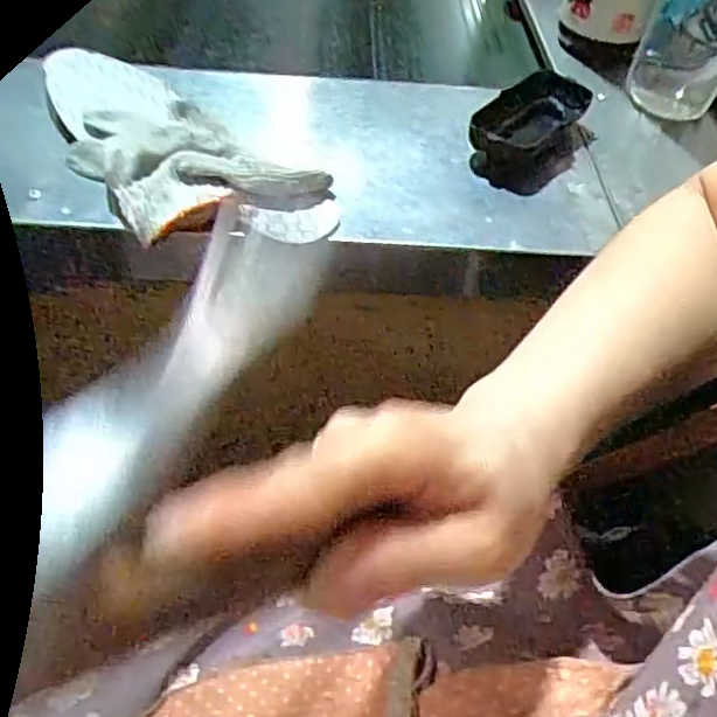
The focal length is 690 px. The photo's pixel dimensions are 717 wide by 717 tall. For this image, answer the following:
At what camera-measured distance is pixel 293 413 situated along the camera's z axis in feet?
1.680

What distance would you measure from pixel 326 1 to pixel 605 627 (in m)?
0.986

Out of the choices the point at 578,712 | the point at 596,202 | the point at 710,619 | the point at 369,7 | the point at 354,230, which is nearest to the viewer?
the point at 710,619

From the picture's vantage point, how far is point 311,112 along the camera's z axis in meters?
0.518

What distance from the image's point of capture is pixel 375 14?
3.342ft

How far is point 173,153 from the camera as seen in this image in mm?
439

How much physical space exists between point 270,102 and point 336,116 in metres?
0.052

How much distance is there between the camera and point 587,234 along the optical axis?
45.5 centimetres

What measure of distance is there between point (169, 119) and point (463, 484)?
0.368m

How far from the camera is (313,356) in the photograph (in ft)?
1.605

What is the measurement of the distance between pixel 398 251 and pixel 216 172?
0.123 metres

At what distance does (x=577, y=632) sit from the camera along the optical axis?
0.298 meters

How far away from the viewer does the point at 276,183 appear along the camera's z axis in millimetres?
435

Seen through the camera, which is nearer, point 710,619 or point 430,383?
point 710,619

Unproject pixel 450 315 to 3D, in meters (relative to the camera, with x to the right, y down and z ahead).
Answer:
(0.063, -0.029, 0.473)

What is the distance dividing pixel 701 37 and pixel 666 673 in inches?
18.71

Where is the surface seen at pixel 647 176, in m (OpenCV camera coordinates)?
(0.212, -0.133, 0.506)

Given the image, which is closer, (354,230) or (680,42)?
(354,230)

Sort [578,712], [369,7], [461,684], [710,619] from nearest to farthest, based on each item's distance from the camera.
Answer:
1. [710,619]
2. [578,712]
3. [461,684]
4. [369,7]

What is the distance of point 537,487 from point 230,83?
42.6 cm

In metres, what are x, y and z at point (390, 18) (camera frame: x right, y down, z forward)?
(0.045, -0.481, 0.977)

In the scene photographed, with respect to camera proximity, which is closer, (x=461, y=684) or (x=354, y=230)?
(x=461, y=684)

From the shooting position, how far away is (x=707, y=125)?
22.28 inches
